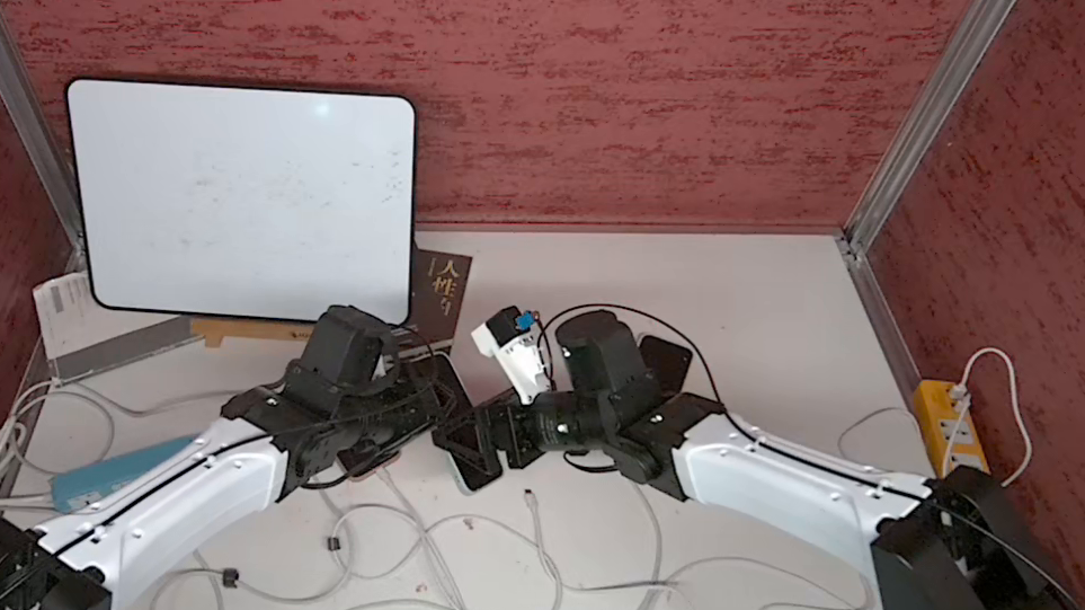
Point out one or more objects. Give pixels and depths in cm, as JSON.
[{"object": "wooden board stand", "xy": [214, 332], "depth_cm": 108.8}, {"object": "grey flat box", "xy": [85, 342], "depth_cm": 108.6}, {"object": "dark book chinese title", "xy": [441, 276], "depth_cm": 116.0}, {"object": "white board black frame", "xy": [196, 199], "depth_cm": 100.7}]
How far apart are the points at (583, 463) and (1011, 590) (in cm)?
36.8
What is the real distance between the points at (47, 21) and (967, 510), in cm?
106.4
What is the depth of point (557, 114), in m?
1.112
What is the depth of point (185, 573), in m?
0.878
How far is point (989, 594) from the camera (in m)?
0.487
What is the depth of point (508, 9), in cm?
99.1
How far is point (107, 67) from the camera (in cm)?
105.4
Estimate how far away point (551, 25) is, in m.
1.007
